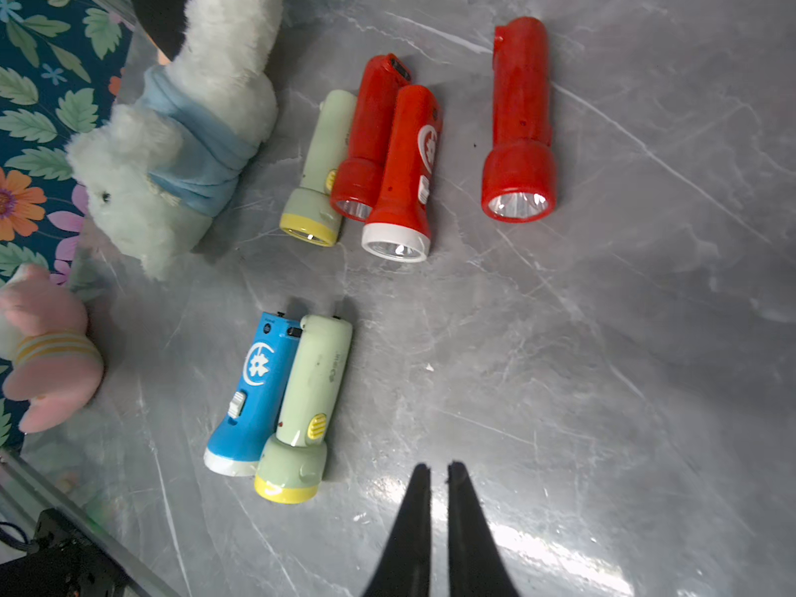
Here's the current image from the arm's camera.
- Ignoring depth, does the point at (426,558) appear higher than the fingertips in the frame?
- No.
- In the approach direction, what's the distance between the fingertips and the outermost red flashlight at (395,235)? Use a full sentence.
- The gripper's remaining advance to be level with the outermost red flashlight at (395,235) is 15 centimetres.
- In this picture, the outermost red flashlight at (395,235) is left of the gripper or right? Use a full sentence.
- From the hand's current position, the outermost red flashlight at (395,235) is to the left.
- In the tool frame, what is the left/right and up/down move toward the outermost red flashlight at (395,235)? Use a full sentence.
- To center the outermost red flashlight at (395,235) on the tool axis, the gripper moves 2 centimetres to the left and 2 centimetres up.
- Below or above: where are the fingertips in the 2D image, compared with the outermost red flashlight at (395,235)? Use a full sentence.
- In the 2D image, the fingertips are below the outermost red flashlight at (395,235).
